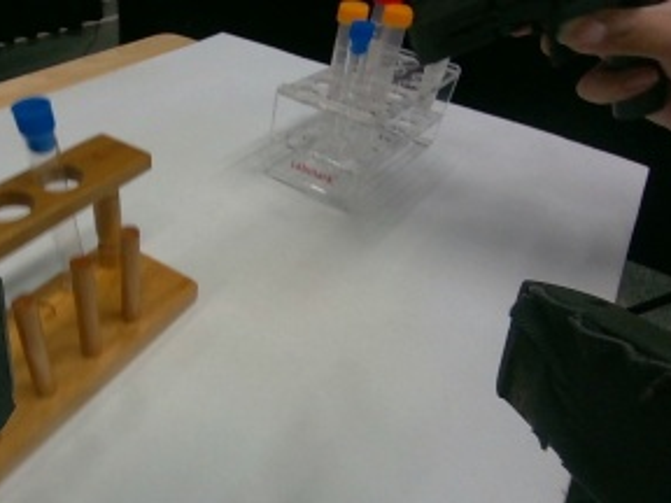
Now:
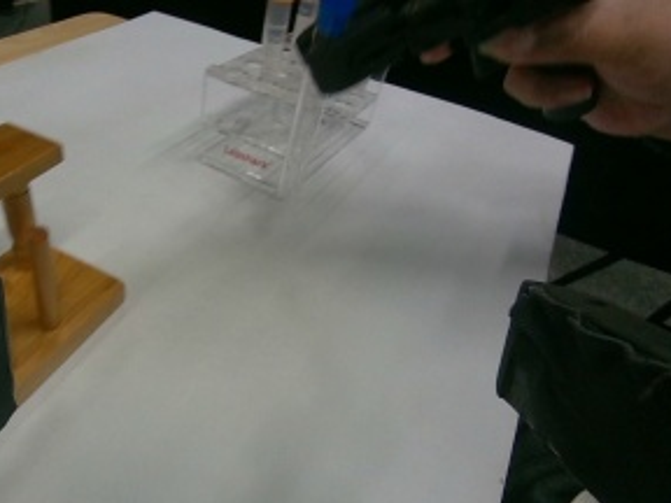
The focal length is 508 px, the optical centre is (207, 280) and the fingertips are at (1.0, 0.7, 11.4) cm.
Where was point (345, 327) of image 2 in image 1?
[405, 333]
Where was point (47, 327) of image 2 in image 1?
[129, 319]
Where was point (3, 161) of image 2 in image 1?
[101, 167]
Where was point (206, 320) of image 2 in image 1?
[272, 320]
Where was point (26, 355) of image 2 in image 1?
[108, 344]
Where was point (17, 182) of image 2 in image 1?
[112, 186]
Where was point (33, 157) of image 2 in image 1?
[126, 164]
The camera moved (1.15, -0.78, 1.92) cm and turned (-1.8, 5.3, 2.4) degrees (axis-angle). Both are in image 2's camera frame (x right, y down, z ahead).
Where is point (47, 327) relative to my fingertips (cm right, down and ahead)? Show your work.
In image 1: (129, 319)
Lens distortion: small
Without the rotation = (129, 319) rotated by (1.8, -5.3, -2.4) degrees = (82, 308)
Shift in x = 82 − 47 = 35 px
Pixels from centre = 82 − 207 = -125 px
Depth = (focal length × move right − pixels from centre × move ahead) / shift = (508 × 1.15 − (-125) × 1.92) / 35 = (584.2 − (-240)) / 35 = 824.2 / 35 = 23.5 cm
Right of the camera = (x − centre x) × depth / focal length = (47 − 207) × 23.5 / 508 = -7.4 cm
Down from the camera = (y − centre y) × depth / focal length = (327 − 280) × 23.5 / 508 = 2.2 cm
From the fingertips = (right, down, depth) − fingertips = (-7.4, 2.2, 23.5) − (1.0, 0.7, 11.4) = (-8.4, 1.5, 12.1) cm
Would the fingertips close on that exact spot? no
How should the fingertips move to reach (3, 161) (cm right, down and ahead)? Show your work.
In image 1: (101, 167)
Lens distortion: small
Without the rotation = (101, 167) rotated by (1.8, -5.3, -2.4) degrees = (45, 153)
Shift in x = 45 − 3 = 42 px
Pixels from centre = 45 − 207 = -162 px
Depth = (focal length × move right − pixels from centre × move ahead) / shift = (508 × 1.15 − (-162) × 1.92) / 42 = (584.2 − (-311.04)) / 42 = 895.24 / 42 = 21.3 cm
Right of the camera = (x − centre x) × depth / focal length = (3 − 207) × 21.3 / 508 = -8.6 cm
Down from the camera = (y − centre y) × depth / focal length = (161 − 280) × 21.3 / 508 = -5.0 cm
From the fingertips = (right, down, depth) − fingertips = (-8.6, -5.0, 21.3) − (1.0, 0.7, 11.4) = (-9.6, -5.7, 9.9) cm
Would the fingertips close on that exact spot? no
